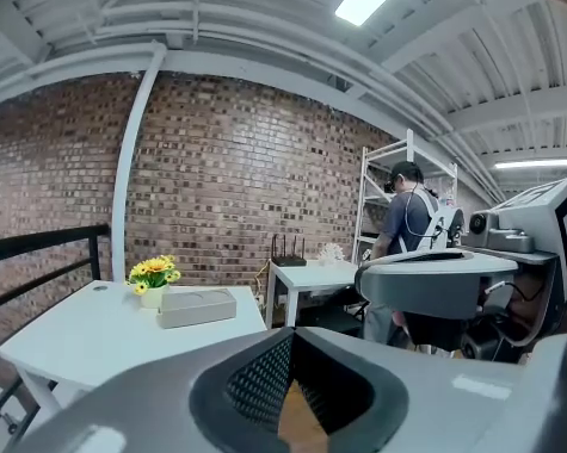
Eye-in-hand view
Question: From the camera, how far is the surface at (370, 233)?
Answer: Close to 1.906 m.

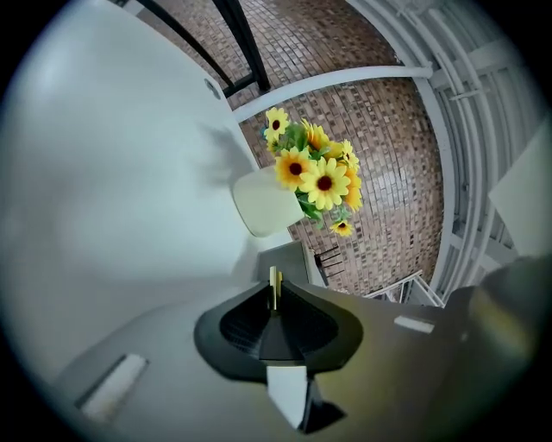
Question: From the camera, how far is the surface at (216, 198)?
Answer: Close to 0.135 m.

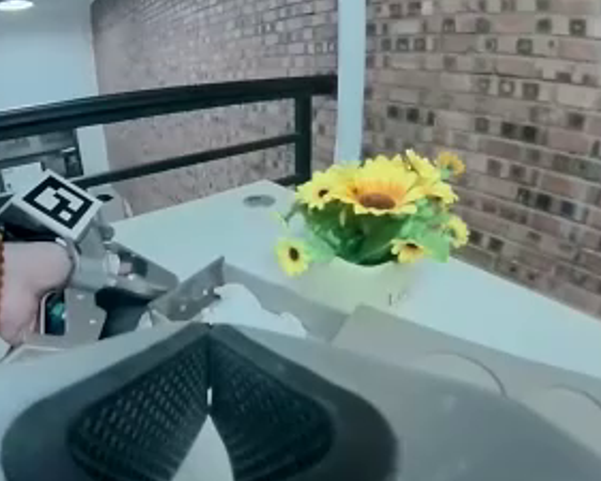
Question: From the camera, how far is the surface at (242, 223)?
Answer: Close to 0.570 m.

